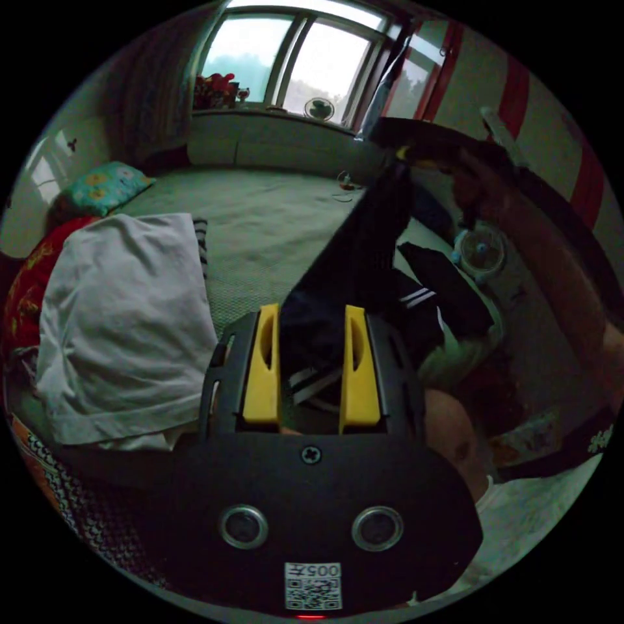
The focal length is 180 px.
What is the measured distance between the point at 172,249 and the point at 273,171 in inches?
66.88

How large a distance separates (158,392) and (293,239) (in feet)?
2.166

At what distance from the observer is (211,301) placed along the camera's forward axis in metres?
0.431

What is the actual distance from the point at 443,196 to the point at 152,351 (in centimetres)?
233.8

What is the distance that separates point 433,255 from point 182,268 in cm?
113.4

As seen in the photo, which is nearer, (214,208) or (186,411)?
(186,411)

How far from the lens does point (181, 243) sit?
336 millimetres

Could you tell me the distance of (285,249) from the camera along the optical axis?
63.6 centimetres

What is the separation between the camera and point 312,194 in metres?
1.165

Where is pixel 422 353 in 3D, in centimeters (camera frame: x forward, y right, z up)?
(49.4, 33.1, -11.3)

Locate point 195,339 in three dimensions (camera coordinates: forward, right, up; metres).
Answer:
(0.288, -0.214, -0.041)

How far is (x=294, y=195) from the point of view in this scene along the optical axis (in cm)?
106.0

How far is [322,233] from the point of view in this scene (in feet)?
2.538

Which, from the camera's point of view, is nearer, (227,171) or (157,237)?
(157,237)

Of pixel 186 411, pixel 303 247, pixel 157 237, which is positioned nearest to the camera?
pixel 186 411

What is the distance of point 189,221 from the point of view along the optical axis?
392 millimetres

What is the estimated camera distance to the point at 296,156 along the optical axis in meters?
1.561

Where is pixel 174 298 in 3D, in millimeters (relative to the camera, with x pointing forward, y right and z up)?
(279, -257, 34)

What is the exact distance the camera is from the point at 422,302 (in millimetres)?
586

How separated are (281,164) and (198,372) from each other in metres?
2.231

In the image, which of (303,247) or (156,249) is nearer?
(156,249)

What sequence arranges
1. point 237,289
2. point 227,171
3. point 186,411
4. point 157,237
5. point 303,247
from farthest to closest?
point 227,171 > point 303,247 > point 237,289 > point 157,237 > point 186,411

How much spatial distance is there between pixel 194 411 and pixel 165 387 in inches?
2.43
